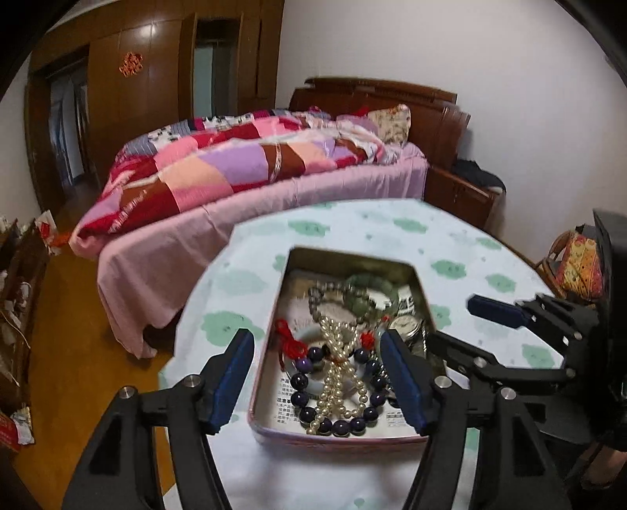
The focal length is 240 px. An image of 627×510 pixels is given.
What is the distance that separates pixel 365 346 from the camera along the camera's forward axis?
20.6 cm

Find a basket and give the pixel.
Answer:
[276, 408]

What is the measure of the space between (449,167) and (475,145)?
349mm

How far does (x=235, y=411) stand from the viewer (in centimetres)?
15.9

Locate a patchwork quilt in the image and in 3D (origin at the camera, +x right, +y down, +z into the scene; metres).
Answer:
(235, 165), at (-0.288, -0.377, 0.775)

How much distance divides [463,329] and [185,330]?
1.094 ft

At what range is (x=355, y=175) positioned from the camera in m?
1.097

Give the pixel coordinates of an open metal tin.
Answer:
(345, 257)

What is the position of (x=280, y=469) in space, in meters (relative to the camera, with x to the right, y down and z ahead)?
(-0.026, 0.142, 0.128)

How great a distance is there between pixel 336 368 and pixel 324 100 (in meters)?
2.592

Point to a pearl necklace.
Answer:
[339,377]

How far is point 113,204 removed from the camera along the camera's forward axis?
1.840ft

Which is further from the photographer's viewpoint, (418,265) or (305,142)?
(305,142)

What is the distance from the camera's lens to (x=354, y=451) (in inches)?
5.41

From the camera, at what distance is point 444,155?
55.65 inches

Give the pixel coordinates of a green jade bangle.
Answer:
[366,290]

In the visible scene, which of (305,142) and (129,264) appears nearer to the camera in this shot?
(129,264)

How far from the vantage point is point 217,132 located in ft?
3.081

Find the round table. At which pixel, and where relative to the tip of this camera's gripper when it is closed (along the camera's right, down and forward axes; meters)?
[451, 243], offset (0.244, -0.083, 0.254)

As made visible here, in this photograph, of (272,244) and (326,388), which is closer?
(326,388)

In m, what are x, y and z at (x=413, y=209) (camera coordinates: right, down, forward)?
(0.201, -0.127, 0.461)

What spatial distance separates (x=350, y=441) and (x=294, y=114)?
1.786 metres

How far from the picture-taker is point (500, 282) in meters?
0.317
